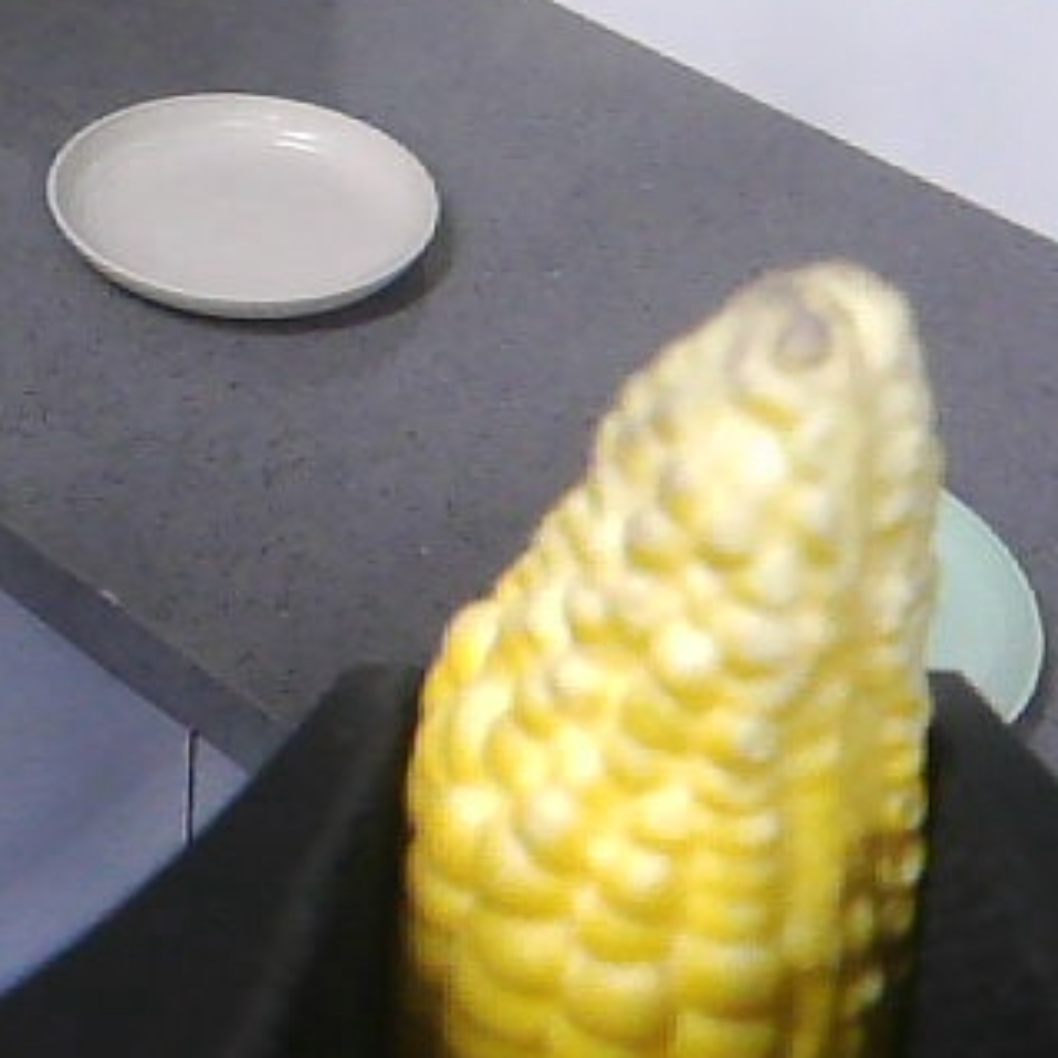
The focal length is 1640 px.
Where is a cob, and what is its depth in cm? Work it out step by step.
Location: (671, 761)
Edges: (421, 726), (919, 777)
Size in pixels = √((919 − 421)² + (777 − 726)²) = 501 px
True size ≈ 3.2 cm
Depth = focal length × true size ÷ size in pixels = 1640 × 3.2 ÷ 501 = 10.5 cm
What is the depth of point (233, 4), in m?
1.09
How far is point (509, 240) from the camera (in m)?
0.94
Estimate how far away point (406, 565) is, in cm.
72.1
